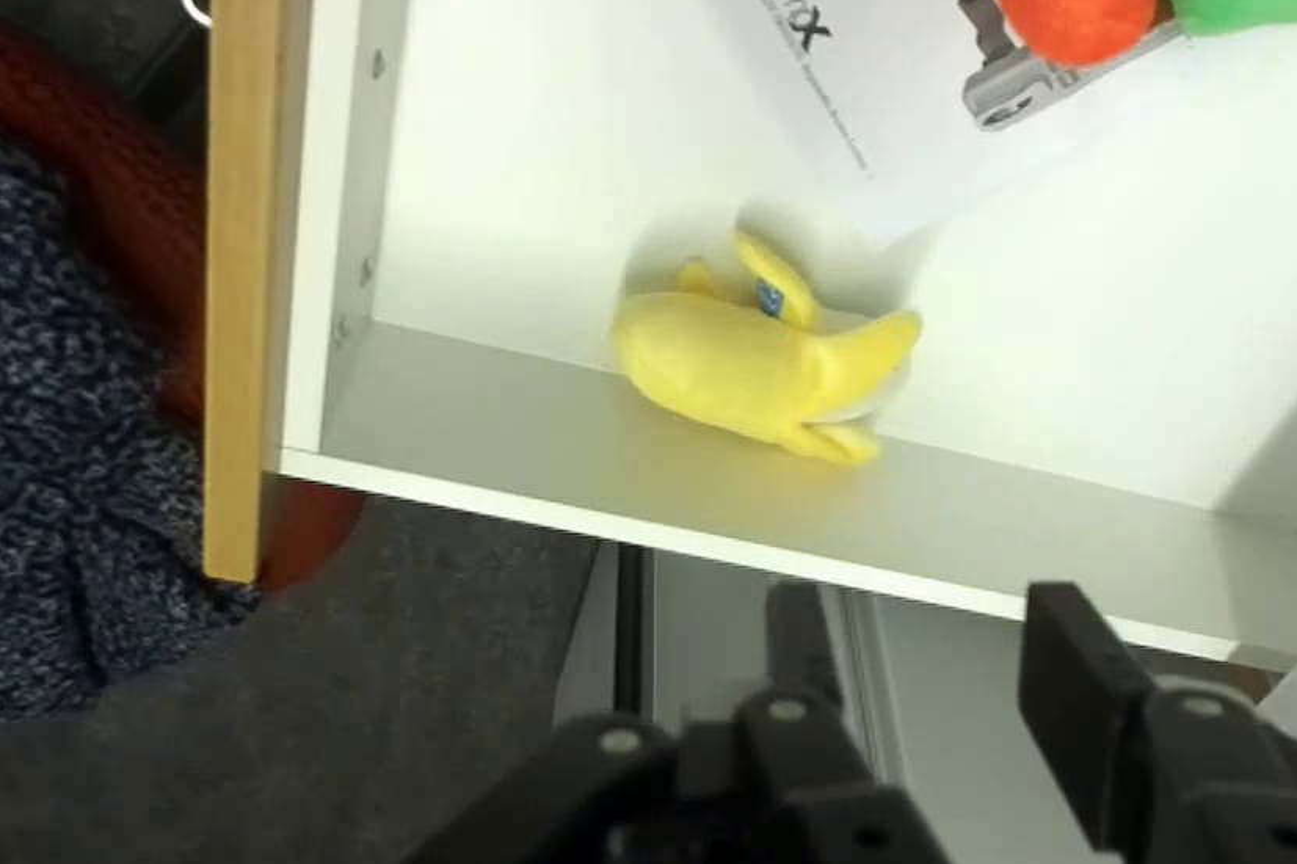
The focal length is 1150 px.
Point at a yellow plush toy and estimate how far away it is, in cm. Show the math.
Pixel: (759, 370)
Opposite edges: (633, 296), (890, 387)
Apparent size = √((890 - 633)² + (387 - 296)²) = 273 px
True size ≈ 11.0 cm
Distance from the camera = focal length × true size / apparent size = 1150 × 11.0 / 273 = 46.3 cm
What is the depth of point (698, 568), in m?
0.806
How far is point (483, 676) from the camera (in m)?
1.743
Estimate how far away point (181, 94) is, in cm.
109.4
